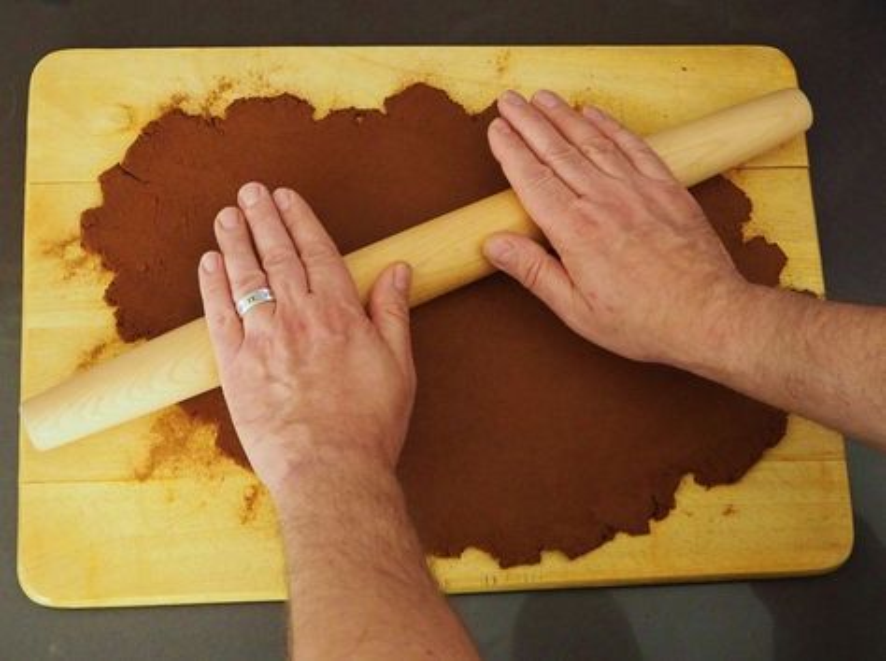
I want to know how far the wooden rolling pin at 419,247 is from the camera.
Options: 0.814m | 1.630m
0.814m
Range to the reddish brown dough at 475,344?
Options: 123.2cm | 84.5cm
84.5cm
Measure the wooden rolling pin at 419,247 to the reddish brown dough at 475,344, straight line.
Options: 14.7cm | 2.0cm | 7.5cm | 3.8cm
7.5cm
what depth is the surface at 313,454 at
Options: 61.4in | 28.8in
28.8in
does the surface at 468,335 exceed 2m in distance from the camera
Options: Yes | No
No
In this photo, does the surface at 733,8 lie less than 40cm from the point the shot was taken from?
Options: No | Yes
No
